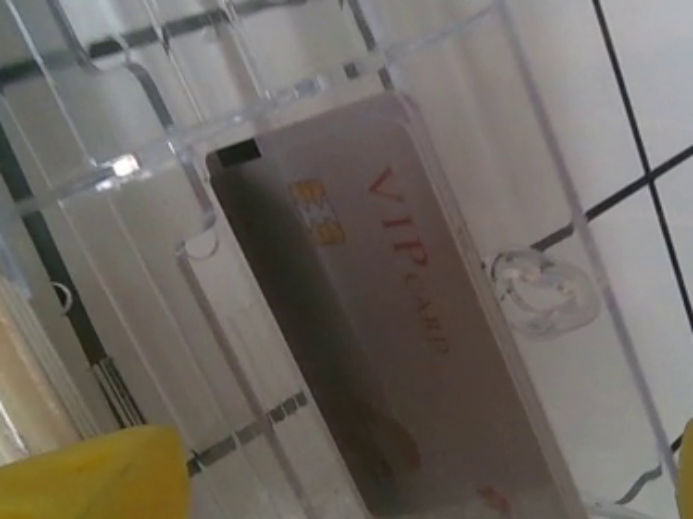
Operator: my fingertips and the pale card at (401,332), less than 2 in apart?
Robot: Yep
